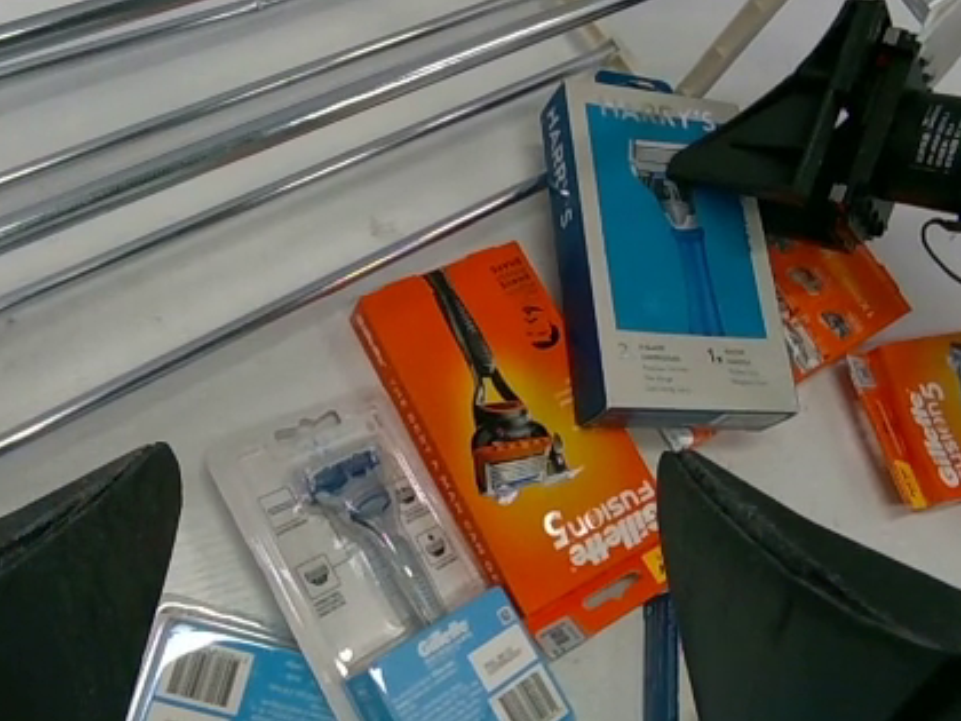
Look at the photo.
Prompt: If we want the gripper closer to the orange pack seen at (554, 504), do we nudge it right or left?
Response: right

Prompt: From the orange pack seen at (554, 504), in which camera directions and by how much does the blue box seen at (463, 706) lie? Left/right, up/down, forward/back please.
Response: left: 4.5 cm, down: 7.5 cm, back: 6.0 cm

